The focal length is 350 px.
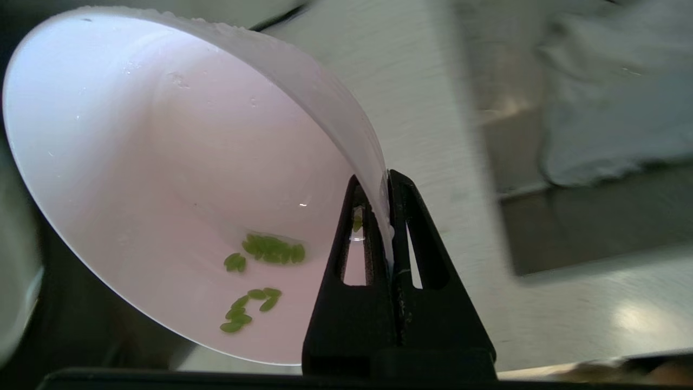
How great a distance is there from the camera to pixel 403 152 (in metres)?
0.329

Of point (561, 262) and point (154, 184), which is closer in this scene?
point (154, 184)

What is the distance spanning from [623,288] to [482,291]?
13.0 cm

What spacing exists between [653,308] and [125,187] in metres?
0.440

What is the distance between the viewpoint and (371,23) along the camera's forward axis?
0.307 m

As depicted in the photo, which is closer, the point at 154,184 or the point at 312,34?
the point at 154,184

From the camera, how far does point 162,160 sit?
0.156 metres

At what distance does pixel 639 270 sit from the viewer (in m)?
0.323

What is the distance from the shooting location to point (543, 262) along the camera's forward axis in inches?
13.62

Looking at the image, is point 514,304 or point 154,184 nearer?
point 154,184

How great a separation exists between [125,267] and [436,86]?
0.881 feet

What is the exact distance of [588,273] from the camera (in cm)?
33.4

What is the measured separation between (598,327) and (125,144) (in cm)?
42.2

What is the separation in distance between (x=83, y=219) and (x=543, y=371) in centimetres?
42.3

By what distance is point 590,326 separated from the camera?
342mm

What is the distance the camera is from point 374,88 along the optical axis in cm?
32.0

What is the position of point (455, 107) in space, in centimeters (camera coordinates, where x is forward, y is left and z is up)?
(31.1, -9.7, 7.7)

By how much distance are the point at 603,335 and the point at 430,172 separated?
238 mm

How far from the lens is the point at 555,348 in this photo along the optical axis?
0.353 m

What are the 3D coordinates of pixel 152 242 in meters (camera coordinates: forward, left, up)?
(0.161, 0.090, -0.023)

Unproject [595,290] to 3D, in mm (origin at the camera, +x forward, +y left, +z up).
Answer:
(334, -241, -94)
